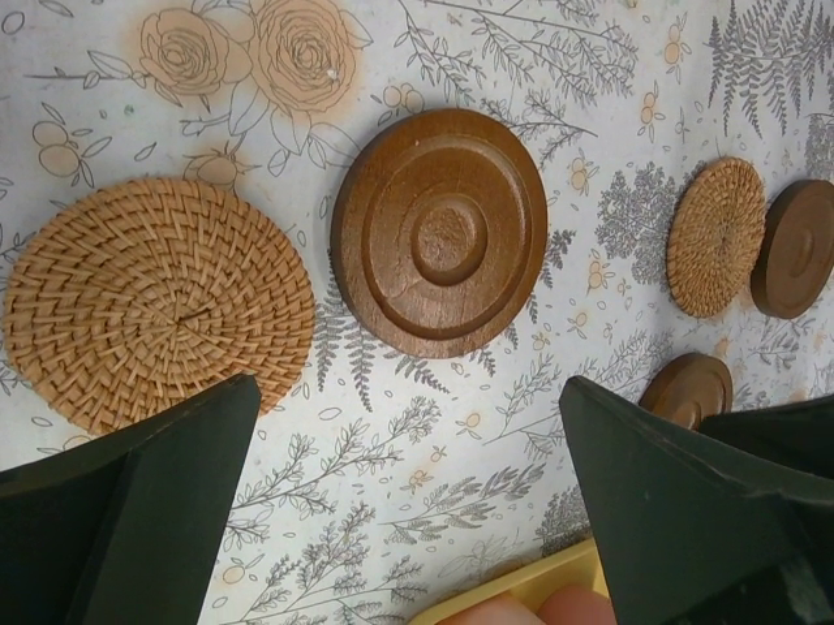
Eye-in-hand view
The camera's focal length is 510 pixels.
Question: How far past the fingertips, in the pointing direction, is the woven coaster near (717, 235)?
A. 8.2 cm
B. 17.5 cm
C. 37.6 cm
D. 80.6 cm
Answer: B

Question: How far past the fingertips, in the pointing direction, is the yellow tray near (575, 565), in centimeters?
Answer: 1.0 cm

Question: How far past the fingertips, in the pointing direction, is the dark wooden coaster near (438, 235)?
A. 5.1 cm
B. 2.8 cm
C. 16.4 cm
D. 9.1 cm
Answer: D

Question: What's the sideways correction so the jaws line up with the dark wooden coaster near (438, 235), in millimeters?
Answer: 12 mm right

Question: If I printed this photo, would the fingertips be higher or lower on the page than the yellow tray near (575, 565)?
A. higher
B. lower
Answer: A

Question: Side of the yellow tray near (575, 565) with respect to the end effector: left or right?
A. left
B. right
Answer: B

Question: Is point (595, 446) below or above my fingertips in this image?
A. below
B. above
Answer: A

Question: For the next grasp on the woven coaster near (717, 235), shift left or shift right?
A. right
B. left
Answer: A

